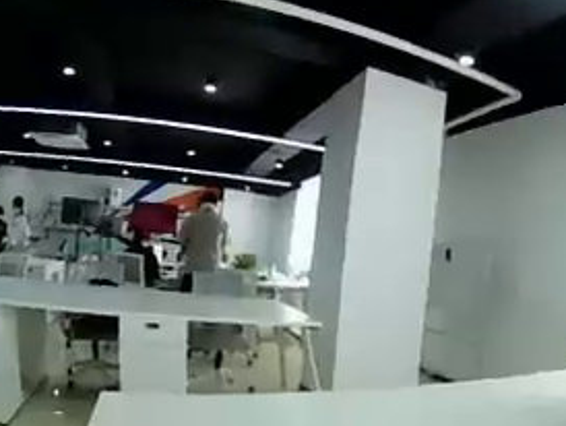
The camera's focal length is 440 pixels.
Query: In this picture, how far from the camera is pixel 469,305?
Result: 324.9cm
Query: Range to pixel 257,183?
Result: 596.6cm
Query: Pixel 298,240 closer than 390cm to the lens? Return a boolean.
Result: False
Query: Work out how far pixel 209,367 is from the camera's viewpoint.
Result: 331.7cm
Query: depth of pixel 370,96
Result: 289.2cm
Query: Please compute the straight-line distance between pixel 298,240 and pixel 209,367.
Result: 240.1cm
